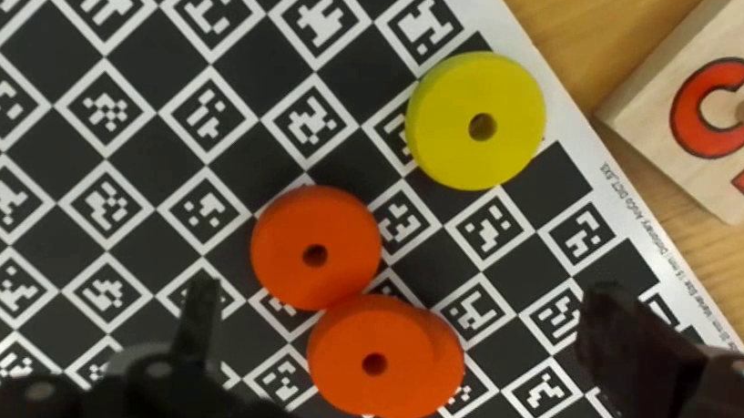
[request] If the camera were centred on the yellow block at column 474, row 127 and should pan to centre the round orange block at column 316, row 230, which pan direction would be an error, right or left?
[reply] right
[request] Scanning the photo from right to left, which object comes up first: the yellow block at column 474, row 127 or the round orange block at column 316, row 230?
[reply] the yellow block
